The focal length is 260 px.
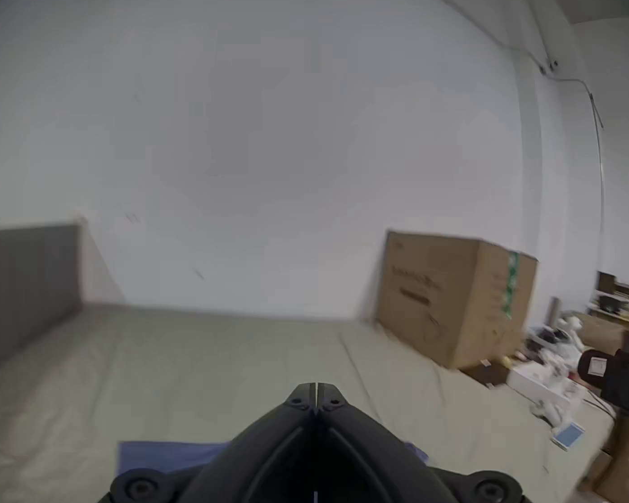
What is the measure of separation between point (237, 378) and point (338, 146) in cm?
113.5

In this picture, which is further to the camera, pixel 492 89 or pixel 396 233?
pixel 492 89

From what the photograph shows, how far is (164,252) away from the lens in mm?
1021

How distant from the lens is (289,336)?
1.06m

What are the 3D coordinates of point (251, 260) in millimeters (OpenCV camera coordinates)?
(-292, 37, 1153)

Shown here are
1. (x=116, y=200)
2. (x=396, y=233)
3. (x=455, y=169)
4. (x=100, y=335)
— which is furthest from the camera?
(x=455, y=169)

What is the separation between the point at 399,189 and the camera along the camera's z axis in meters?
1.37

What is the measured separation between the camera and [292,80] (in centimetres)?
113.8

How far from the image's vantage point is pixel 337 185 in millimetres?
1261

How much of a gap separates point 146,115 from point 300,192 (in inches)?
33.55

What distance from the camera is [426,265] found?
1037 mm

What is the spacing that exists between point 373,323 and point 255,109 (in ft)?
4.16

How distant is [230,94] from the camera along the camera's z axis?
105.2cm

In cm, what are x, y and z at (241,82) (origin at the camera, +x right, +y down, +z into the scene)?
(-35.6, -83.7, 106.1)

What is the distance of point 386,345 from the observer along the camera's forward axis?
1.07 metres

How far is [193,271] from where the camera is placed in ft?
3.51

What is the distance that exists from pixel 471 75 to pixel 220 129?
1.96m

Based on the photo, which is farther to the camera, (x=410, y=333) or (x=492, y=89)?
(x=492, y=89)

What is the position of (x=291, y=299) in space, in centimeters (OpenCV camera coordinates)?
(-11.2, 23.1, 122.2)

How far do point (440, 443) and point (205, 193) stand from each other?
1.22 metres

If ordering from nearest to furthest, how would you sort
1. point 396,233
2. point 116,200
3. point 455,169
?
point 116,200 < point 396,233 < point 455,169

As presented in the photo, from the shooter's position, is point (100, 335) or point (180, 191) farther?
point (180, 191)

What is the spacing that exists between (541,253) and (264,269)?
2717 mm
